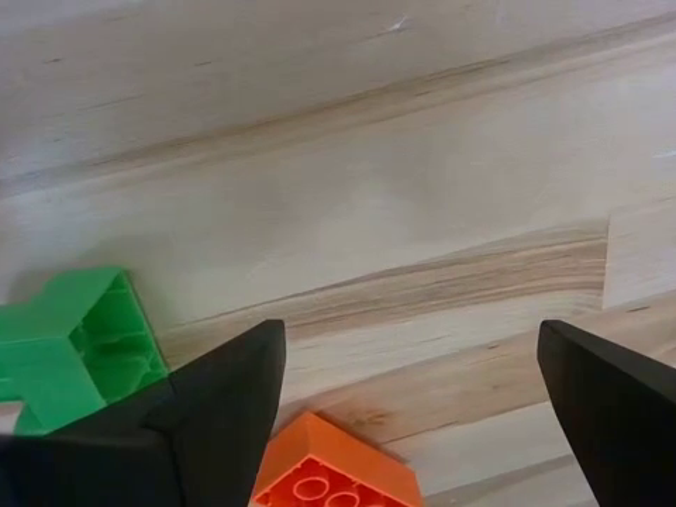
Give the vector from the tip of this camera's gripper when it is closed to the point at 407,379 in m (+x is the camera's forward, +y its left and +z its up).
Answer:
(0.065, -0.008, -0.028)

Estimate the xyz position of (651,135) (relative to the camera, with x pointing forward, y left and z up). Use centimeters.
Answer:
(13.3, -9.7, 3.6)

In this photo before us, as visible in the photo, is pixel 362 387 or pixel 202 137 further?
pixel 362 387

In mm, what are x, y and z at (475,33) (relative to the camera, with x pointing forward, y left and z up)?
(115, -35, 57)

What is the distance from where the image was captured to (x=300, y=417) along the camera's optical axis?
172 mm

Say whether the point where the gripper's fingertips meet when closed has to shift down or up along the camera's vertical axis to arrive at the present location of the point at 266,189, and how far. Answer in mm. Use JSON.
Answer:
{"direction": "up", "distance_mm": 38}

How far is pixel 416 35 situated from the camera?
11.4 cm

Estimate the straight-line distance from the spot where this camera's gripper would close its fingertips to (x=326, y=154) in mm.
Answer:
55

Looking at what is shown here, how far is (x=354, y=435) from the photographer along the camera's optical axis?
7.31 inches

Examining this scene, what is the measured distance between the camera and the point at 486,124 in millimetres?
127

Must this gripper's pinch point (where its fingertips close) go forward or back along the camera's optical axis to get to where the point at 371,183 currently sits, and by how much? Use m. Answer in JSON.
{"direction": "forward", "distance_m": 0.024}

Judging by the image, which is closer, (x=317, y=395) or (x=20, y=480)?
(x=20, y=480)

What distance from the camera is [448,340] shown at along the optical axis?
0.166 m

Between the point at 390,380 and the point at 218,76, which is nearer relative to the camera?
the point at 218,76

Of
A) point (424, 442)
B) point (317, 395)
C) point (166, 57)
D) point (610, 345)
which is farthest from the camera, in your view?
point (424, 442)

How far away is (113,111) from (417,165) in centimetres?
8.0

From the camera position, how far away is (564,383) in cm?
9.0

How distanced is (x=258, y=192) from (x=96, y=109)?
1.71 inches

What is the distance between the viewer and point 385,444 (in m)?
0.191

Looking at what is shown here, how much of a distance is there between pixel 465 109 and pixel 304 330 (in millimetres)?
87

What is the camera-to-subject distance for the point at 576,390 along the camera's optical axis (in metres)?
0.086

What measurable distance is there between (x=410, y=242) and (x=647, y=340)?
117mm

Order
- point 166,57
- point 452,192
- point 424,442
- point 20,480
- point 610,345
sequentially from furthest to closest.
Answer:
point 424,442, point 452,192, point 166,57, point 610,345, point 20,480

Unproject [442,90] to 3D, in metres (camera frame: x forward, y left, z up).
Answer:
(0.121, -0.028, 0.044)

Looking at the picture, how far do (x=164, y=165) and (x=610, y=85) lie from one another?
12.6 centimetres

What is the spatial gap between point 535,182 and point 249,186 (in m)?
0.086

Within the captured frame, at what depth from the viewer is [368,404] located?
0.582 ft
